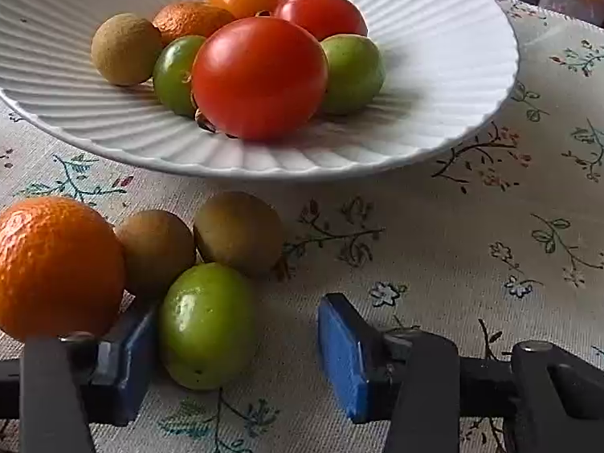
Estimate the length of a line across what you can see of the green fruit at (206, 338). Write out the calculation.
Actual span ~ 3.3 cm
Edges: (206, 391), (208, 263)
Span in pixels = sqrt((208 - 206)**2 + (391 - 263)**2) = 128 px
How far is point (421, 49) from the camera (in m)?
0.23
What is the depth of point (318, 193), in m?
0.20
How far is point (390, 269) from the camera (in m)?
0.18
